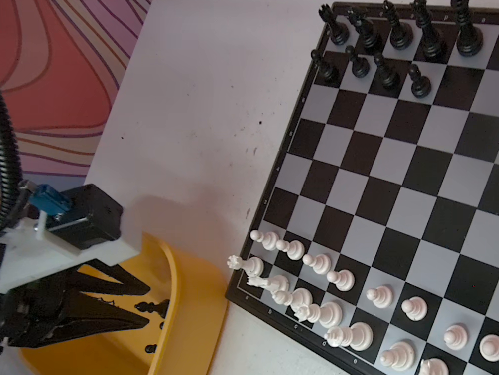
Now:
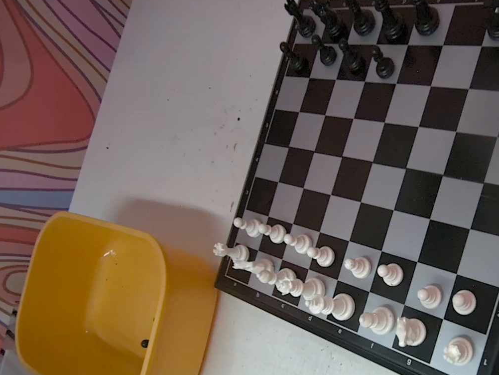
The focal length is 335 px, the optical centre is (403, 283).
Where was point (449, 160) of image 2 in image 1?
[485, 193]
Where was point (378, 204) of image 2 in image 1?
[405, 231]
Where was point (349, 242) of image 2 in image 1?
[371, 267]
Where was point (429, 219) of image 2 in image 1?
[458, 253]
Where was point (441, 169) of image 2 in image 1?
[475, 202]
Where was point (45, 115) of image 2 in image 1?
[60, 99]
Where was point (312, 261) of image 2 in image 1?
[330, 284]
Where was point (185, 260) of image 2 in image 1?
[196, 267]
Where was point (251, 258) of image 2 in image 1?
[265, 273]
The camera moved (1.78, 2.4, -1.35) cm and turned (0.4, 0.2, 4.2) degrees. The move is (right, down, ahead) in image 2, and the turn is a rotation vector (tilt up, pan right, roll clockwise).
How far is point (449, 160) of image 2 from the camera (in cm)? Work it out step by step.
In image 1: (485, 193)
Lens distortion: small, but non-square pixels can throw off triangulation
Depth by eye ≈ 25.3 cm
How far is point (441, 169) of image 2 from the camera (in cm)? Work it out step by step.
In image 1: (475, 202)
Lens distortion: small, but non-square pixels can throw off triangulation
Depth by eye ≈ 25.5 cm
